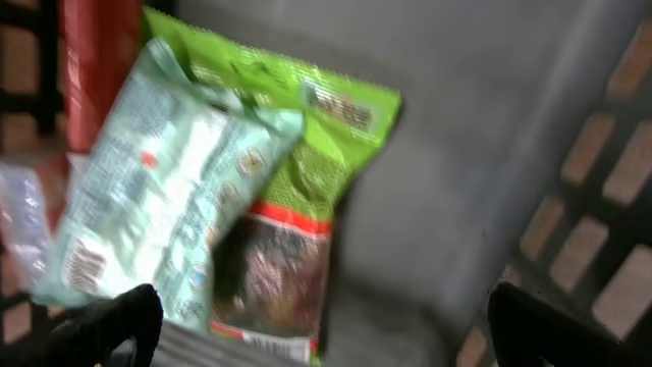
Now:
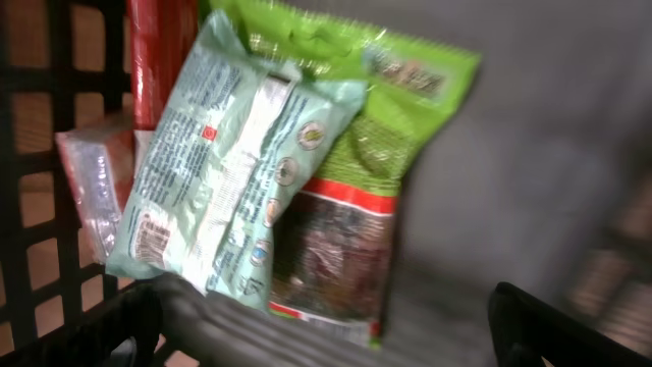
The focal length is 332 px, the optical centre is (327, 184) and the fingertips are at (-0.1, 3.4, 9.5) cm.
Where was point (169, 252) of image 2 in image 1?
[104, 278]
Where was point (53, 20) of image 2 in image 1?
out of view
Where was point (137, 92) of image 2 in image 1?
[71, 116]
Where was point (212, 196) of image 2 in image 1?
[150, 221]
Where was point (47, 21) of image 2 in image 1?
out of view
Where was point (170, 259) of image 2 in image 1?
[105, 285]
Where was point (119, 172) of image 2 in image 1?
[50, 197]
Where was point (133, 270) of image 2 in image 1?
[64, 298]
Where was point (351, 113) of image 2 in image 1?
[289, 141]
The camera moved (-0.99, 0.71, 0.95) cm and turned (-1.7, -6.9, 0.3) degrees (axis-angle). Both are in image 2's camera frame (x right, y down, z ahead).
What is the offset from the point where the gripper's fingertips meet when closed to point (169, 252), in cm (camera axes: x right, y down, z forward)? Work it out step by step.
Match in image 1: (104, 278)
Lens distortion: small, but the parallax is too slight for a reliable depth
Depth ~ 14.8 cm
Right of the camera = (x - centre x) * depth / focal length = (169 - 327) * 14.8 / 332 = -7.0 cm
Down from the camera = (y - centre y) * depth / focal length = (252 - 184) * 14.8 / 332 = 3.0 cm
From the fingertips = (right, down, depth) - fingertips = (-7.0, 3.0, 14.8) - (-0.1, 3.4, 9.5) = (-6.9, -0.4, 5.3) cm
Would the fingertips close on that exact spot? no
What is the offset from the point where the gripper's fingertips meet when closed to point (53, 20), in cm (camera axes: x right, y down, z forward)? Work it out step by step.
Match in image 1: out of view, so can't triangulate
Depth ~ 13.0 cm
Right of the camera ~ -10.9 cm
Down from the camera ~ -6.5 cm
From the fingertips = (right, down, depth) - fingertips = (-10.9, -6.5, 13.0) - (-0.1, 3.4, 9.5) = (-10.8, -9.9, 3.5) cm
Would the fingertips close on that exact spot? no
